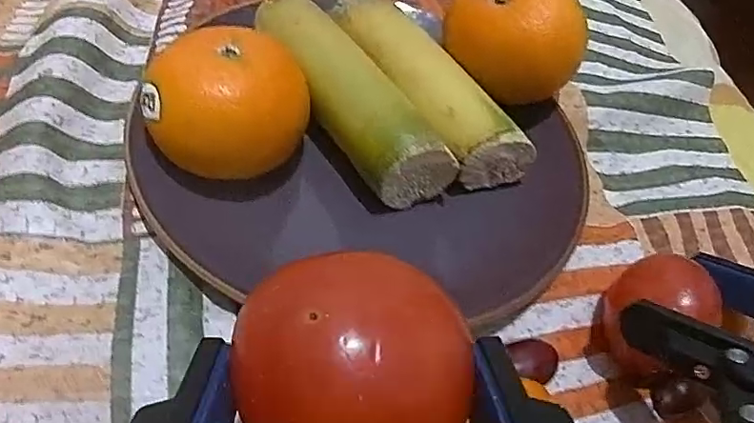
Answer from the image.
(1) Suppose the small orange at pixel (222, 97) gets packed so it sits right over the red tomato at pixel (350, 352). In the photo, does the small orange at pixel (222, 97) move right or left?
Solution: right
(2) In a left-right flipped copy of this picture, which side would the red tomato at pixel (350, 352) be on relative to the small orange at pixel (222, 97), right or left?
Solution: left
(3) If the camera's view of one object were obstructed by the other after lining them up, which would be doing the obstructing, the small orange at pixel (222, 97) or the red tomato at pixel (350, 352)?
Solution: the red tomato
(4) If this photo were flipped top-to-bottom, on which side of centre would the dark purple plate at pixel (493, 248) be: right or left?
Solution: right
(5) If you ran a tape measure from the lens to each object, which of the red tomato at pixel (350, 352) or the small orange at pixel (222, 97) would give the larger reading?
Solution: the small orange
